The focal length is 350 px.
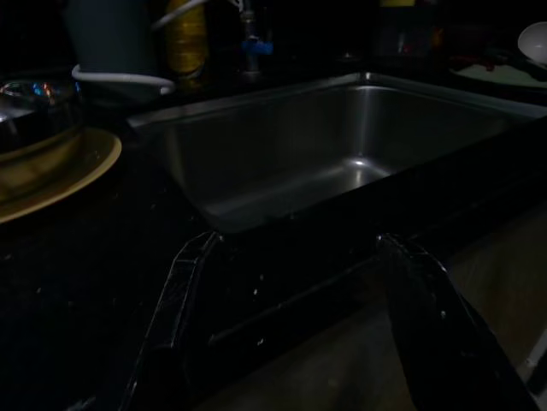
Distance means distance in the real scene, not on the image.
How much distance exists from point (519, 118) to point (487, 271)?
0.926 feet

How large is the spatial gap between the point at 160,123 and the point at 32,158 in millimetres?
298

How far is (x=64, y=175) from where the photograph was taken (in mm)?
300

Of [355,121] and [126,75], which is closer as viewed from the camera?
[126,75]

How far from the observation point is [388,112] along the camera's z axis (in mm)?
708

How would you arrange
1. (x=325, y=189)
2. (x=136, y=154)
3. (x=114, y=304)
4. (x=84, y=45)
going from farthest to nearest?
(x=325, y=189), (x=84, y=45), (x=136, y=154), (x=114, y=304)

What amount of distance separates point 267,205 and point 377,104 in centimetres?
30.8

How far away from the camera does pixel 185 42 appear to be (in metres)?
0.599

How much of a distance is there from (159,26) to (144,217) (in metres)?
0.434

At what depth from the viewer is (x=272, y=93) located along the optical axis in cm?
65.5

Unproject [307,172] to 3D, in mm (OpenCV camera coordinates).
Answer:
(68, -65, 741)

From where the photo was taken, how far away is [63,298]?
182 mm

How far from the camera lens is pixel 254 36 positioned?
624 mm

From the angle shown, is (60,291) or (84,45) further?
(84,45)

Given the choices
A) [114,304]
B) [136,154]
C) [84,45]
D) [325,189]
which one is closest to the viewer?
[114,304]

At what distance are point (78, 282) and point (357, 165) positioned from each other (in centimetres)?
65.2

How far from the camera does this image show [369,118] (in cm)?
72.8

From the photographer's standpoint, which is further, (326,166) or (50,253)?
(326,166)

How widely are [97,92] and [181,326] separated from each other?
1.801 feet

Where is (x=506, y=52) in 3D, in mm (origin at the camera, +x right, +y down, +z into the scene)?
(452, -293, 678)

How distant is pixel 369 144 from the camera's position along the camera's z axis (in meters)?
0.748

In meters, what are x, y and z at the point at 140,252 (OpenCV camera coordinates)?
(-0.083, 0.030, 0.216)

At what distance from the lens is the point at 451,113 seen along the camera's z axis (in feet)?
2.028
